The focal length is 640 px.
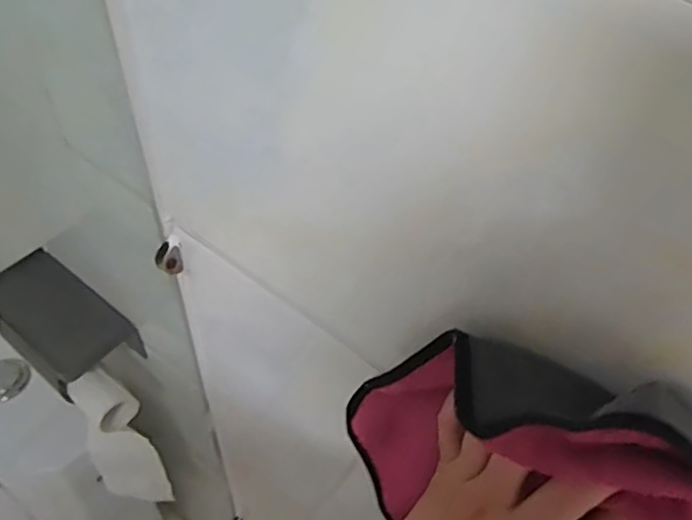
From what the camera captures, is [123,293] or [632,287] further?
[123,293]

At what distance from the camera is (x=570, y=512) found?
0.934 ft

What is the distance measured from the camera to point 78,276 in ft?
2.569

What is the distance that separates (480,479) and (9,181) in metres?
1.174

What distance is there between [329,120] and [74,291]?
0.548m

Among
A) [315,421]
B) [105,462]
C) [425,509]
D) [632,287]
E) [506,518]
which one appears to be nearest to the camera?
[632,287]

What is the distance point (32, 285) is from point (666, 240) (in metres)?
0.726

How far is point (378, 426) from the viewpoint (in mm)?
424

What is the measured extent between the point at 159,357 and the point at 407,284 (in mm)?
554

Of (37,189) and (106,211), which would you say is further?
(37,189)

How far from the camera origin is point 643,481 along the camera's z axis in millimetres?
265

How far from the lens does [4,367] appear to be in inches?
36.65

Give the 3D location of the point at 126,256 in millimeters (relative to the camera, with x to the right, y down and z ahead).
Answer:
(-255, -5, 766)

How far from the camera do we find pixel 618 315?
265mm

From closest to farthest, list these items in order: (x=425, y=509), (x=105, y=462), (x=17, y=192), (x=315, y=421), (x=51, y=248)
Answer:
(x=425, y=509)
(x=315, y=421)
(x=51, y=248)
(x=105, y=462)
(x=17, y=192)

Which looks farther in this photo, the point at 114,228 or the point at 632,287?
the point at 114,228

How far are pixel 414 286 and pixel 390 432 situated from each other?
12.2cm

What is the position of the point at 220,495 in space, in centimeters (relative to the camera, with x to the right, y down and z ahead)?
(-18.2, 34.4, 95.6)

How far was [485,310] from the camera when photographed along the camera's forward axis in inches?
12.66

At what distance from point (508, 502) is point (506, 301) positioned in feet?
0.315

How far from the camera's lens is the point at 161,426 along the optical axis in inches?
36.01

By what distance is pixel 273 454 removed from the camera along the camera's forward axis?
77.2 centimetres

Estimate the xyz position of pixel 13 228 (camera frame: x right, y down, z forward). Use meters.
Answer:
(-0.639, -0.060, 1.278)
